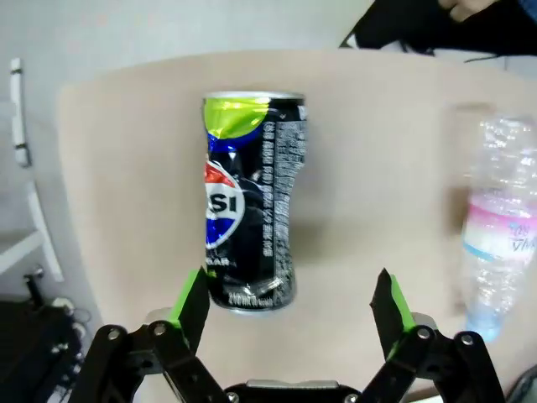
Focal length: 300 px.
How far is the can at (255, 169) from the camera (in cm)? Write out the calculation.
Real span ≈ 10.3 cm
Edge pixels: (255, 91), (255, 311)
Apparent span = 311 - 91 = 220 px
Distance from the camera = focal length * real span / apparent span = 300 * 10.3 / 220 = 14.0 cm
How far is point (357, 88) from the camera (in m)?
0.171
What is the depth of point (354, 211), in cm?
19.0
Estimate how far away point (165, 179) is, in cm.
17.2
